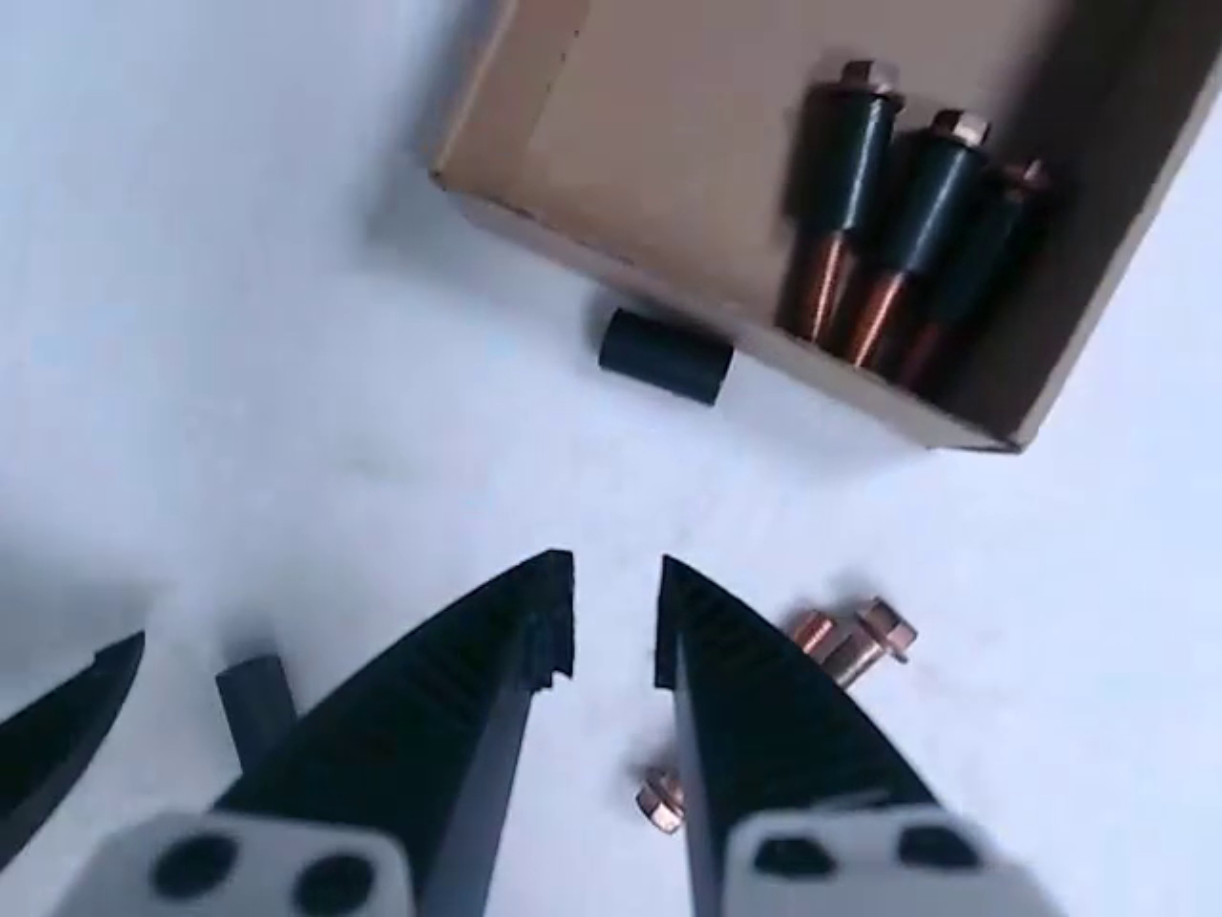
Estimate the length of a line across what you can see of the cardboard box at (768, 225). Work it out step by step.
True span ≈ 14.4 cm
Opposite edges: (495, 225), (1146, 225)
Apparent span = 1146 − 495 = 651 px
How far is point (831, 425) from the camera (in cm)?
23.7
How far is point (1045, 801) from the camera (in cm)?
24.0
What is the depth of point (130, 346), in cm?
24.3
